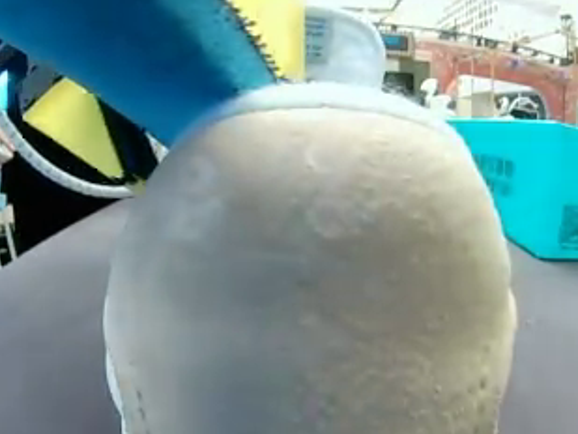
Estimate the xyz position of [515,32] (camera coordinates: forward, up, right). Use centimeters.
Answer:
(555.2, 349.5, 372.6)

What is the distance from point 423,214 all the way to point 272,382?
1.26 inches

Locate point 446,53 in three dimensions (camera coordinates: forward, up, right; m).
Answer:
(6.323, 3.110, 2.686)

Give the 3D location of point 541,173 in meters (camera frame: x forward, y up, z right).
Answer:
(0.341, 0.059, 0.251)

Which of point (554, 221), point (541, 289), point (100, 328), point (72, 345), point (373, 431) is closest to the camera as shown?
point (373, 431)

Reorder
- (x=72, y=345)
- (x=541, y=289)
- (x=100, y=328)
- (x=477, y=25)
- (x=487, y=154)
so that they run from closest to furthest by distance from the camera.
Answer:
(x=72, y=345) < (x=100, y=328) < (x=541, y=289) < (x=487, y=154) < (x=477, y=25)

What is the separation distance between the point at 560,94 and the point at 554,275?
22.334ft

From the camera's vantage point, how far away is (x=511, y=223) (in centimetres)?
40.3

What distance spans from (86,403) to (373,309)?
0.590 feet

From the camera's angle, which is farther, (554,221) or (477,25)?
(477,25)

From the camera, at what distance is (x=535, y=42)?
5.33 meters

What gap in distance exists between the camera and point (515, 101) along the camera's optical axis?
5.43 metres

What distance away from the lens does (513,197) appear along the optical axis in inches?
15.77

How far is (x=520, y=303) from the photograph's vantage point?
9.78 inches

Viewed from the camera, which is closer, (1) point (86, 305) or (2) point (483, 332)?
(2) point (483, 332)

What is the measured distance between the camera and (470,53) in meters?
6.09

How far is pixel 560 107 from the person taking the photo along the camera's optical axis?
206.99 inches

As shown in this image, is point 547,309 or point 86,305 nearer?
point 547,309

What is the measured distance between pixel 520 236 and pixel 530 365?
248 mm

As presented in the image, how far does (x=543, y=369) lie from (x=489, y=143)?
0.36 m

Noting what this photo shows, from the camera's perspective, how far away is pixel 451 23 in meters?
6.17

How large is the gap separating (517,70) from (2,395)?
735.0 cm

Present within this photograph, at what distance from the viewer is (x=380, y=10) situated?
6.56 meters
